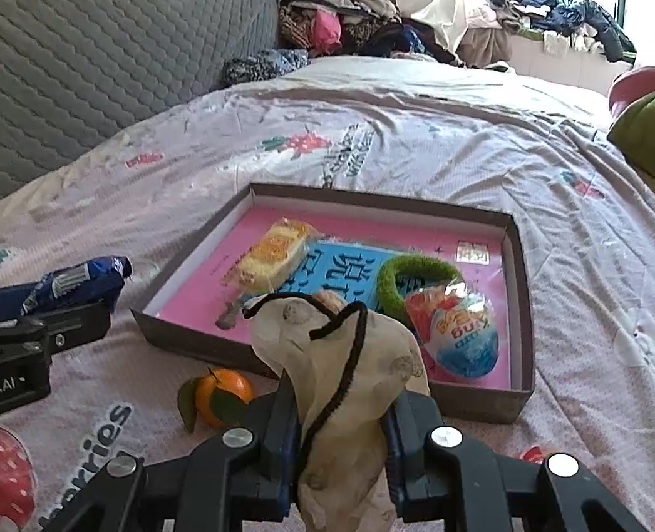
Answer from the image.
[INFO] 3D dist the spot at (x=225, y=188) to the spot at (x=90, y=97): 575mm
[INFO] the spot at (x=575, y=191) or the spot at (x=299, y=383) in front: The spot at (x=299, y=383)
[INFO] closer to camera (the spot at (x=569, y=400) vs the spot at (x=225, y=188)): The spot at (x=569, y=400)
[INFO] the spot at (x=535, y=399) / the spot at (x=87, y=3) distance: 1112mm
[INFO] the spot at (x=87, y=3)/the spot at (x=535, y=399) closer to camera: The spot at (x=535, y=399)
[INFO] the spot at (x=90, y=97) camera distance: 723mm
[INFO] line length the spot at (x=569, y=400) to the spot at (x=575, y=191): 345mm
